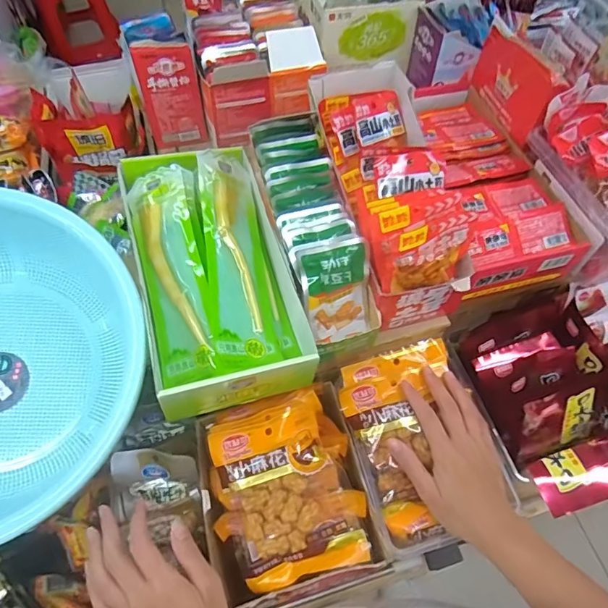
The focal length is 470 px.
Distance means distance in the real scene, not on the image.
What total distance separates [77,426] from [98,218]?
0.931 ft

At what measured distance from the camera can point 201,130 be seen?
0.66m

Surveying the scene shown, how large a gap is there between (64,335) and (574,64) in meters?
0.69

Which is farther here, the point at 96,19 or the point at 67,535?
the point at 96,19

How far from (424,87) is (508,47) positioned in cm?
11.6

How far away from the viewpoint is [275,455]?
46.7cm

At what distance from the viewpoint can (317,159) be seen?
481mm

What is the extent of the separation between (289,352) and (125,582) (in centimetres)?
24.9

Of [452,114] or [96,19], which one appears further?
[96,19]

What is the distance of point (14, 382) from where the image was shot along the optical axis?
1.640 ft

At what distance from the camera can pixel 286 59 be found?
0.56 meters

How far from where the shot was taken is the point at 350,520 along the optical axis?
0.47 m

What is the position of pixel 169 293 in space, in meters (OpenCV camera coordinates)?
(-0.142, -0.011, 0.493)

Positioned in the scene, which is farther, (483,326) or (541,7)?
(541,7)

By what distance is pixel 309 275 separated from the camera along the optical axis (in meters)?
0.45

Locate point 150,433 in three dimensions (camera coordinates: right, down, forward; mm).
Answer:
(-178, 151, 545)

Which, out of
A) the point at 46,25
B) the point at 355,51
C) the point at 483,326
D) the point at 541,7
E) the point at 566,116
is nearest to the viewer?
the point at 566,116

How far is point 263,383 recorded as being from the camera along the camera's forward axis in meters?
0.44

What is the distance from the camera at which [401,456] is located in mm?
481

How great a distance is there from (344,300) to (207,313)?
0.448ft

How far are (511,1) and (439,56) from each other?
0.16 m

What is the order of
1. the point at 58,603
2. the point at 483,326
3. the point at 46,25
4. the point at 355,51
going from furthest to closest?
the point at 46,25 → the point at 355,51 → the point at 483,326 → the point at 58,603

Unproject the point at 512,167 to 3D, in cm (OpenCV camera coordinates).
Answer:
(25.6, -16.7, 57.5)
